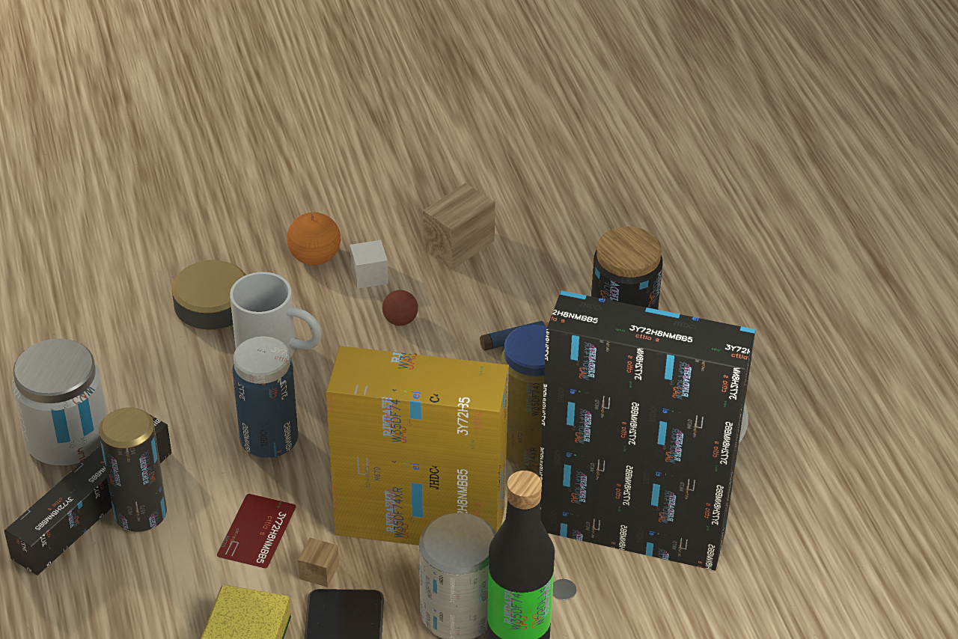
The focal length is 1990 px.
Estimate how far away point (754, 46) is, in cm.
259.5
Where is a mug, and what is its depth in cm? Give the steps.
Location: (269, 311)
Opposite edges: (233, 319), (306, 311)
Size in pixels = √((306 − 233)² + (319 − 311)²) = 73 px
True size ≈ 7.8 cm
Depth = focal length × true size / size in pixels = 1990 × 7.8 / 73 = 212.6 cm
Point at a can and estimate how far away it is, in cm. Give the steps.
Location: (205, 294)
Opposite edges: (172, 284), (230, 300)
Size in pixels = √((230 − 172)² + (300 − 284)²) = 60 px
True size ≈ 6.9 cm
Depth = focal length × true size / size in pixels = 1990 × 6.9 / 60 = 228.8 cm
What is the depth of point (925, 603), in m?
1.945
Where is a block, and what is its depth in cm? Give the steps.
Location: (459, 226)
Opposite edges: (424, 249), (494, 202)
Size in pixels = √((494 − 424)² + (249 − 202)²) = 84 px
True size ≈ 9.9 cm
Depth = focal length × true size / size in pixels = 1990 × 9.9 / 84 = 234.5 cm
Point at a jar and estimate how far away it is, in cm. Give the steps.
Location: (628, 267)
Opposite edges: (593, 263), (661, 269)
Size in pixels = √((661 − 593)² + (269 − 263)²) = 68 px
True size ≈ 7.3 cm
Depth = focal length × true size / size in pixels = 1990 × 7.3 / 68 = 213.6 cm
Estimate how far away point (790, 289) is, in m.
2.264
